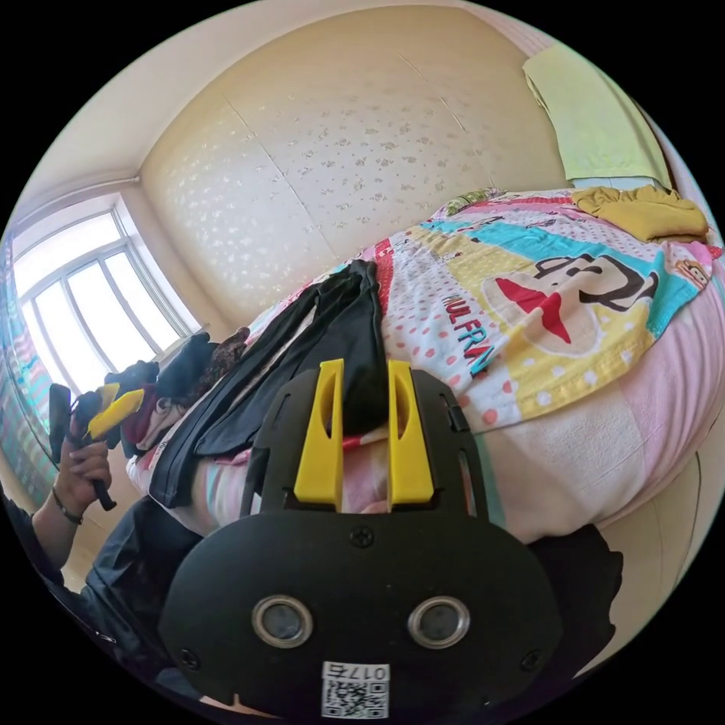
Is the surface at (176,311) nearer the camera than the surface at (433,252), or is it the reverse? The nearer one is the surface at (433,252).
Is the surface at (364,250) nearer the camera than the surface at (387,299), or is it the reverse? The nearer one is the surface at (387,299).
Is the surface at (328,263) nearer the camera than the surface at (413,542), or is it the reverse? The nearer one is the surface at (413,542).
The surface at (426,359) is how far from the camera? The surface at (426,359) sits about 6.8 inches away.
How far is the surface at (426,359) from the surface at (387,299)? Straight line: 9.0 inches.
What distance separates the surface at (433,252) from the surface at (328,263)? approx 56.5 inches
